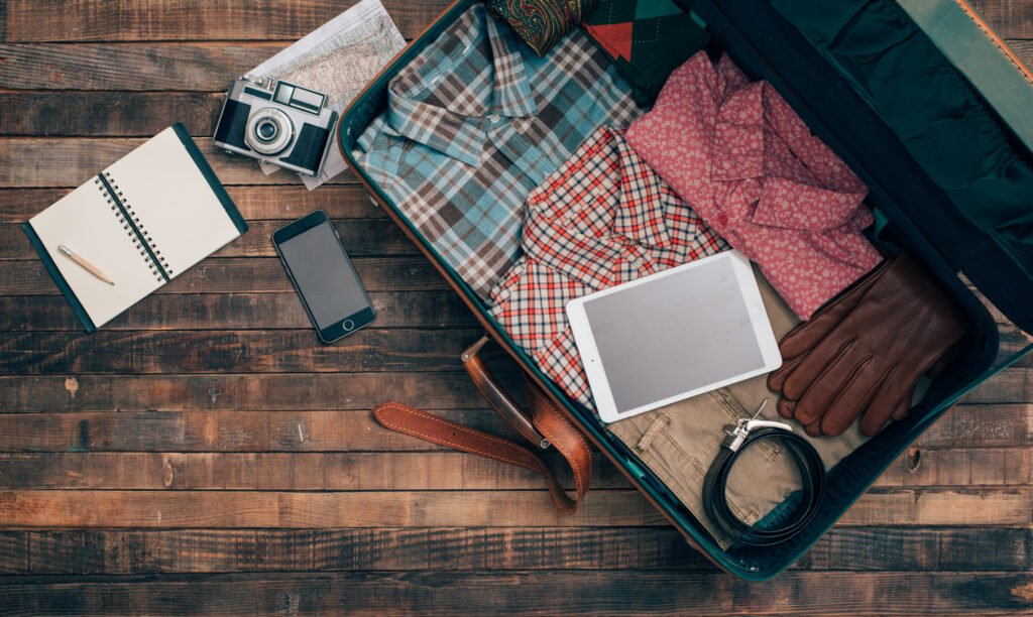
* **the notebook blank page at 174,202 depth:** 858 millimetres
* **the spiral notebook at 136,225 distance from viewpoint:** 856 millimetres
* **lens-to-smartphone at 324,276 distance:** 867 millimetres
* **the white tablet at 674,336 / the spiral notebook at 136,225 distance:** 601 millimetres
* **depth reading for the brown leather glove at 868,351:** 774 millimetres
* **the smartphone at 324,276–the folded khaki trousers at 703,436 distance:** 449 millimetres
